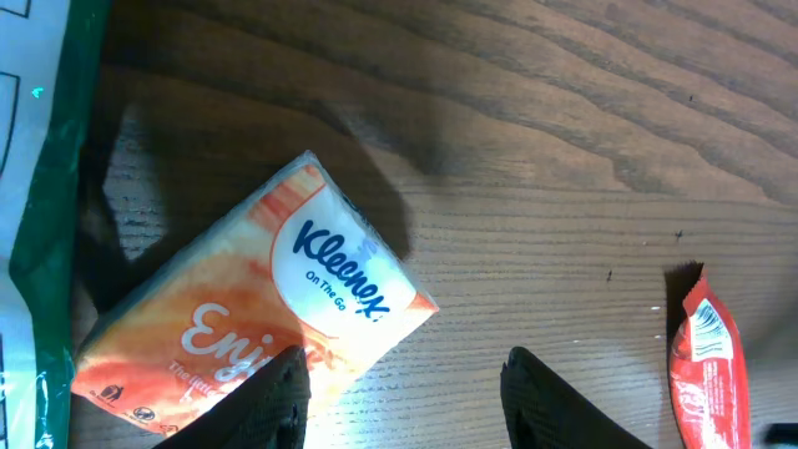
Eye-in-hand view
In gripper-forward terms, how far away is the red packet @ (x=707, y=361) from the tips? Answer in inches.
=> 2.7
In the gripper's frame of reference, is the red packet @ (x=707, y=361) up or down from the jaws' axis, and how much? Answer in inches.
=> down 2.6
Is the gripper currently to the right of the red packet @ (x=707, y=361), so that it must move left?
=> No
